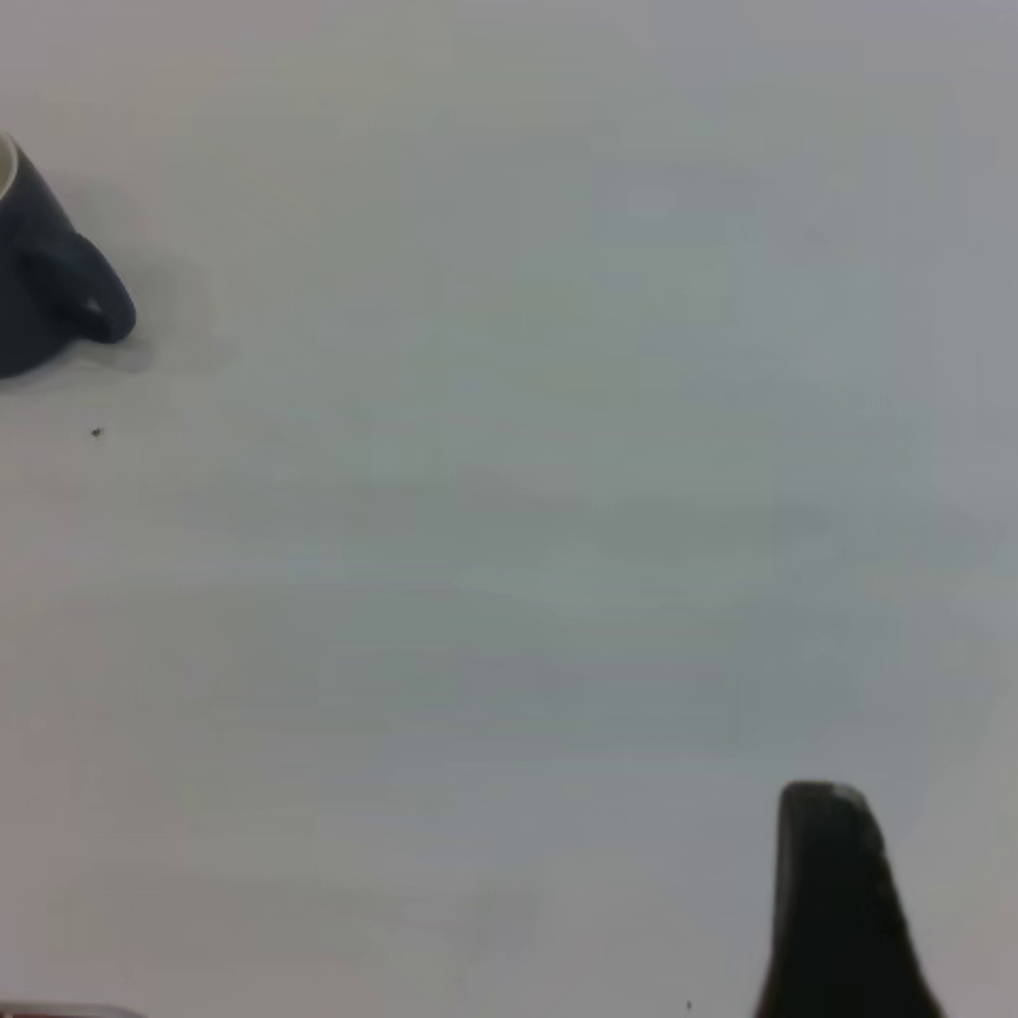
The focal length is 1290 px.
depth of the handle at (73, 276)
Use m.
Roughly 0.56 metres.
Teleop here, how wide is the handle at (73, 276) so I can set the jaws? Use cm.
Roughly 3 centimetres.
